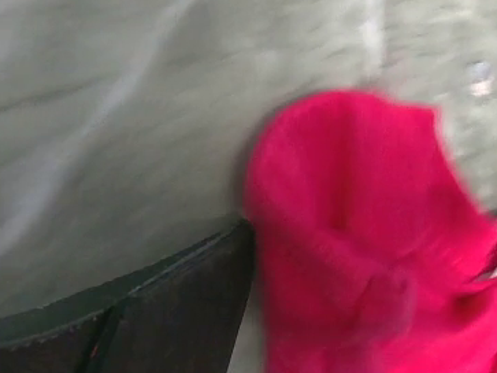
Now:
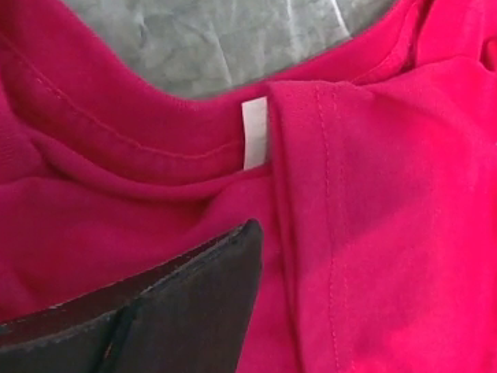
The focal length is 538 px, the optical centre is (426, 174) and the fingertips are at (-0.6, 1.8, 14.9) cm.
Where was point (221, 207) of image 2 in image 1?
[484, 304]
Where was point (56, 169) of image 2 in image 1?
[413, 257]
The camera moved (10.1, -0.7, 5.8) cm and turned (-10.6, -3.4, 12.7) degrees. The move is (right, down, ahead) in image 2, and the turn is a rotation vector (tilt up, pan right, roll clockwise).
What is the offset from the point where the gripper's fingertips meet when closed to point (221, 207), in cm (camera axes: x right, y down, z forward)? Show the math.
In image 1: (484, 304)
Lens distortion: small
Without the rotation = (484, 304) rotated by (10.6, 3.4, -12.7) degrees = (531, 184)
Shift in x = 531 − 221 = 310 px
Pixels from centre = 531 − 426 = 105 px
Depth = (focal length × move right − pixels from centre × move ahead) ÷ shift = (538 × 10.1 − 105 × 5.8) ÷ 310 = (5433.8 − 609) ÷ 310 = 4824.8 ÷ 310 = 15.6 cm
Right of the camera = (x − centre x) × depth ÷ focal length = (221 − 426) × 15.6 ÷ 538 = -5.9 cm
Down from the camera = (y − centre y) × depth ÷ focal length = (207 − 174) × 15.6 ÷ 538 = 1.0 cm
Offset = (right, down, depth) − fingertips = (-5.9, 1.0, 15.6) − (-0.6, 1.8, 14.9) = (-5.3, -0.8, 0.7) cm
Between the fingers? no
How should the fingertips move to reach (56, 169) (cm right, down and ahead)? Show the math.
In image 1: (413, 257)
Lens distortion: small
Without the rotation = (413, 257) rotated by (10.6, 3.4, -12.7) degrees = (452, 155)
Shift in x = 452 − 56 = 396 px
Pixels from centre = 452 − 426 = 26 px
Depth = (focal length × move right − pixels from centre × move ahead) ÷ shift = (538 × 10.1 − 26 × 5.8) ÷ 396 = (5433.8 − 150.8) ÷ 396 = 5283 ÷ 396 = 13.3 cm
Right of the camera ≈ -9.3 cm
Down from the camera ≈ -0.1 cm
Offset = (right, down, depth) − fingertips = (-9.3, -0.1, 13.3) − (-0.6, 1.8, 14.9) = (-8.7, -1.9, -1.6) cm
Between the fingers? no
